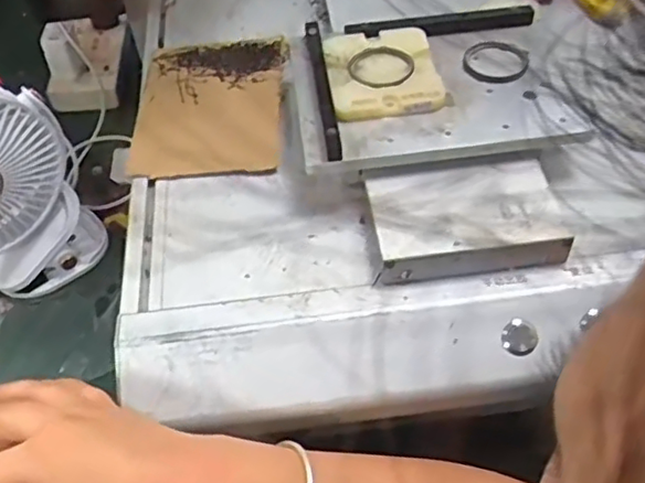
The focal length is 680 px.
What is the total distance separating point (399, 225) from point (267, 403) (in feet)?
0.440

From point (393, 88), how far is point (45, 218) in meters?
0.338

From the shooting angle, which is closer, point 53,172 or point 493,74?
point 493,74

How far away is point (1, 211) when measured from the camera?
57.5 centimetres

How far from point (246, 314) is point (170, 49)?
0.293 metres

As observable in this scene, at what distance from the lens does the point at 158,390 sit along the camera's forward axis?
1.341ft

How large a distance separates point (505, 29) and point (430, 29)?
2.16 inches

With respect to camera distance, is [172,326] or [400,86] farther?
[400,86]

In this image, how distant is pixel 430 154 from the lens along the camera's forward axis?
0.448m

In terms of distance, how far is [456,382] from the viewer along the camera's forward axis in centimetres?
40.9

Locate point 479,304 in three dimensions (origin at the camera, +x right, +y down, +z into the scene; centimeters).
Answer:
(9.6, 3.9, 41.7)

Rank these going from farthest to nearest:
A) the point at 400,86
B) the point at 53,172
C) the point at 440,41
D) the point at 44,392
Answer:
1. the point at 53,172
2. the point at 440,41
3. the point at 400,86
4. the point at 44,392

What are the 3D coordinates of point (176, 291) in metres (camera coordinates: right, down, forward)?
(-0.092, 0.032, 0.432)

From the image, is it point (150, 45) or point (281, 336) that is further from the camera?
point (150, 45)

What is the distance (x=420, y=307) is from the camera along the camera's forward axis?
416 mm

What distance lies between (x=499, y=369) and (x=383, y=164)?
0.488 feet

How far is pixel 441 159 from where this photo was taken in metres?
0.449

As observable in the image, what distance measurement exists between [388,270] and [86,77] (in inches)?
20.16

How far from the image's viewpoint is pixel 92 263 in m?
0.630

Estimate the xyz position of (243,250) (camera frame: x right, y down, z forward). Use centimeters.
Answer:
(-5.2, 0.6, 45.3)

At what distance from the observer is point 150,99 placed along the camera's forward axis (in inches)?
22.22

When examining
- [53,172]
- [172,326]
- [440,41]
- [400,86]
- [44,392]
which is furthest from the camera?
[53,172]

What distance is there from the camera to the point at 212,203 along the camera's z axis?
0.485m
